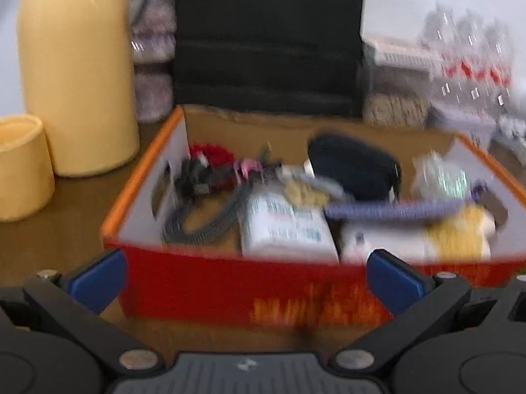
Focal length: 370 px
<question>So which is further, the white packet or the yellow jug?</question>
<answer>The yellow jug</answer>
<question>Compare the depth of the black paper bag and the red cardboard box; which is closer to the camera?</question>
<answer>The red cardboard box</answer>
<question>What is the maximum extent of the dark pouch? Round it.</question>
<answer>7 centimeters</answer>
